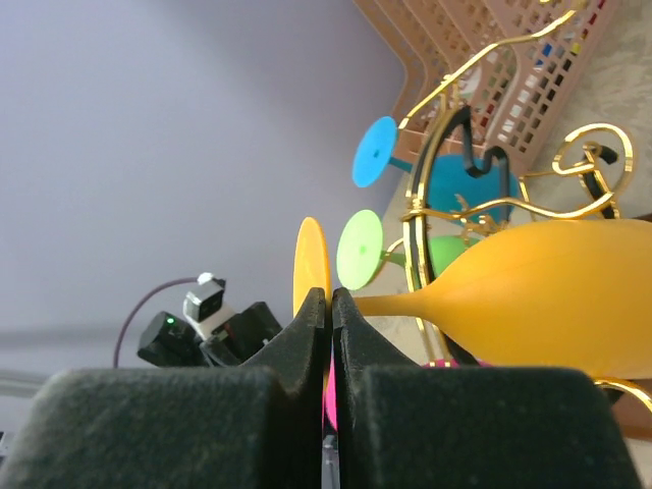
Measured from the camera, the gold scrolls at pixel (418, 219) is 27.3 cm away.
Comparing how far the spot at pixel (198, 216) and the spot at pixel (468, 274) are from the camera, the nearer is the spot at pixel (468, 274).
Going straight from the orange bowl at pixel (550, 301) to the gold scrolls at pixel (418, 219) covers 12.4 cm.
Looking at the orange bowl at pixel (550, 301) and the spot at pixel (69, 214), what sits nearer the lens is the orange bowl at pixel (550, 301).
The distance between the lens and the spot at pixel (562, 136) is 53.4 cm.
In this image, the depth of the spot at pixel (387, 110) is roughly 86.7 cm.
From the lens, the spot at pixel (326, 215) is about 91.0 cm away.
